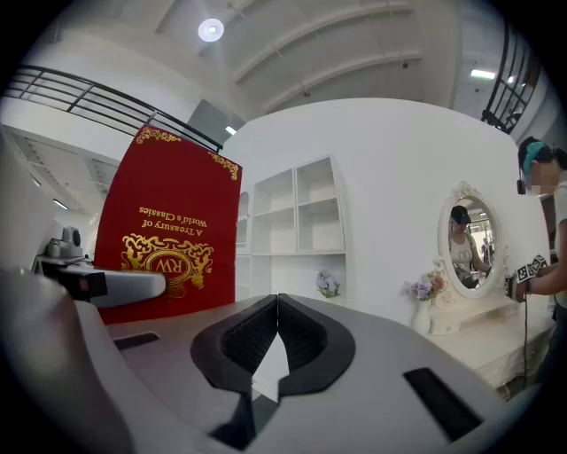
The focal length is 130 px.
Q: What distance is the spot at column 281, row 105 from the camera at?
A: about 243.4 cm
Q: What distance is the spot at column 345, row 245 from the camera at?
A: about 68.1 cm
Q: What distance is the spot at column 242, row 293 from the camera at?
A: about 105.8 cm
Q: What distance is the spot at column 260, row 113 from the camera at?
A: about 282.7 cm
Q: What distance is the spot at column 297, row 209 from the camera at?
A: about 90.0 cm
Q: What distance is the spot at column 221, row 121 from the camera at?
A: about 279.6 cm
